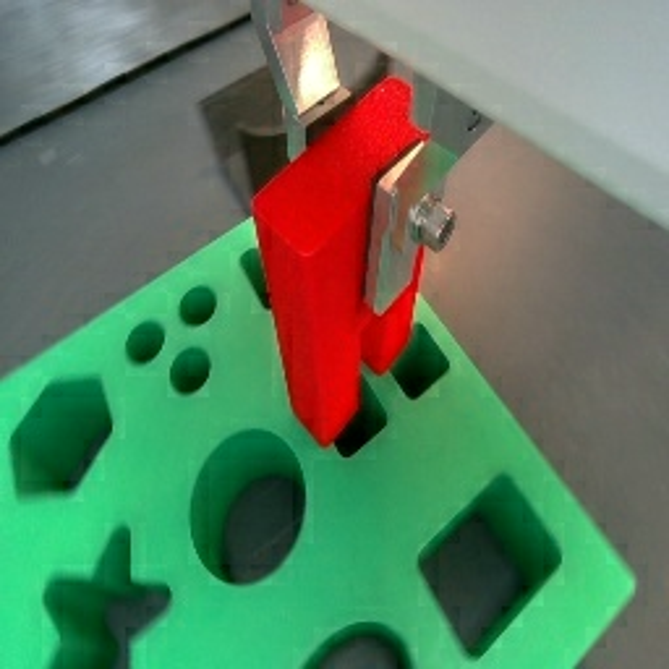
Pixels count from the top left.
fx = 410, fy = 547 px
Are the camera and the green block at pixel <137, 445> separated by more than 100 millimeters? Yes
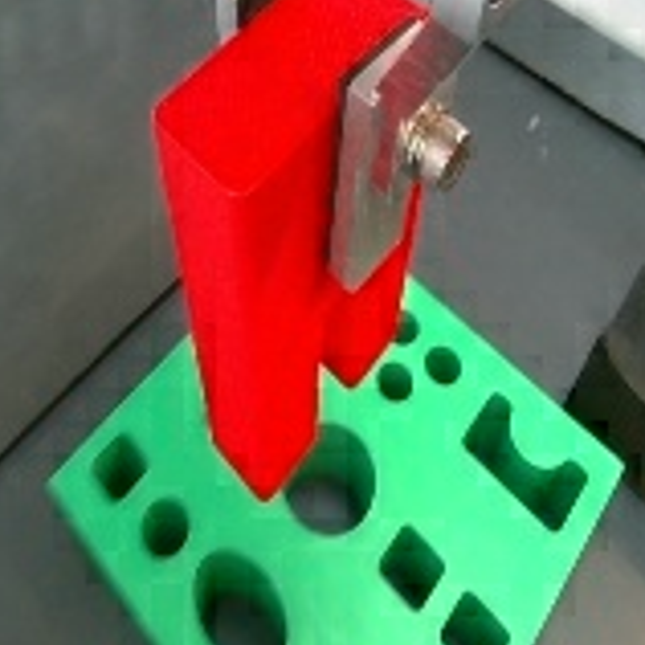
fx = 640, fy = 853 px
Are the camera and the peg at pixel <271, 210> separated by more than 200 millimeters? No
